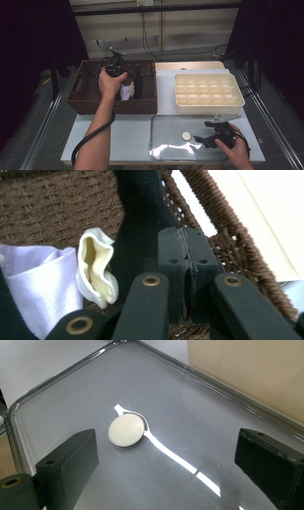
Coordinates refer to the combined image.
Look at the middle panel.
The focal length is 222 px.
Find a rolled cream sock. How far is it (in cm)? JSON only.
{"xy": [95, 265], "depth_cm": 18.7}
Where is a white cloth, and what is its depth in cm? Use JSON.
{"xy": [44, 282], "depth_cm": 18.4}
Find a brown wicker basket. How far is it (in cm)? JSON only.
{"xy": [226, 247], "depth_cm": 19.8}
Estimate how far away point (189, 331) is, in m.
0.246
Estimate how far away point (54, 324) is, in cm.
18.6
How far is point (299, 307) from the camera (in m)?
0.328
